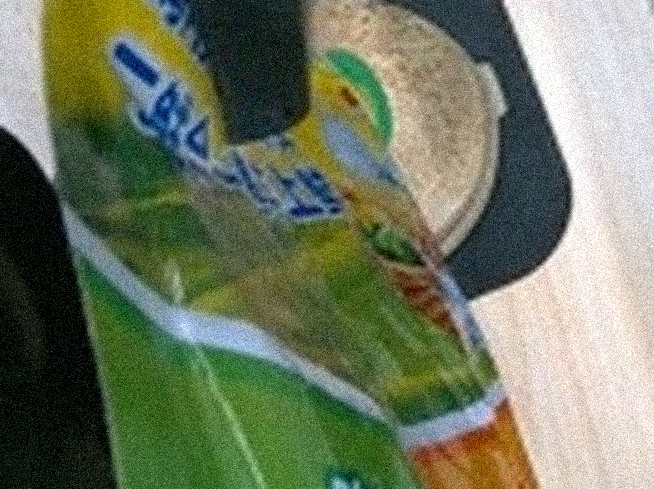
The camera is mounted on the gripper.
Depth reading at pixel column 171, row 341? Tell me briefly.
I'd estimate 8.1 cm.
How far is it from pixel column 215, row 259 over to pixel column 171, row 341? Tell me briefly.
The distance is about 1.0 cm.
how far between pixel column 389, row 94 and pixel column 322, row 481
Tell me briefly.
Just about 12.3 cm.
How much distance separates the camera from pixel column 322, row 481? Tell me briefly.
About 8.6 cm.
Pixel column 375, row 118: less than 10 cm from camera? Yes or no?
no
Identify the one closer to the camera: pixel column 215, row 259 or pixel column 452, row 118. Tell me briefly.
That's pixel column 215, row 259.
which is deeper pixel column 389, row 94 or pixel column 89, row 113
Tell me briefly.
It's pixel column 389, row 94.
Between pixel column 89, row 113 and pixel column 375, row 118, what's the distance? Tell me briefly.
11.9 cm or so.
